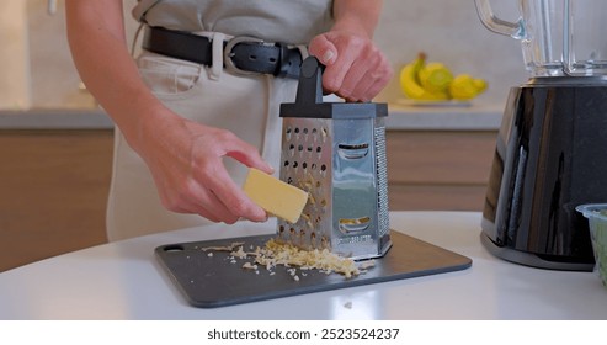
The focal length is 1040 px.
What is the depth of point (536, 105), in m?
1.11
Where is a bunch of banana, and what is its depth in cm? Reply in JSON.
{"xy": [437, 81], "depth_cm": 222.9}
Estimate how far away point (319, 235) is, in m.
1.10
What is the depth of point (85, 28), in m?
1.22
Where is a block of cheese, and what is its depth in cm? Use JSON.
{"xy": [275, 195], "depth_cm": 107.1}
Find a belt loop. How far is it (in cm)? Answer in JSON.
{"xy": [217, 56], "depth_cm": 133.7}
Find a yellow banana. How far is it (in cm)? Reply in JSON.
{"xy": [415, 84], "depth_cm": 230.6}
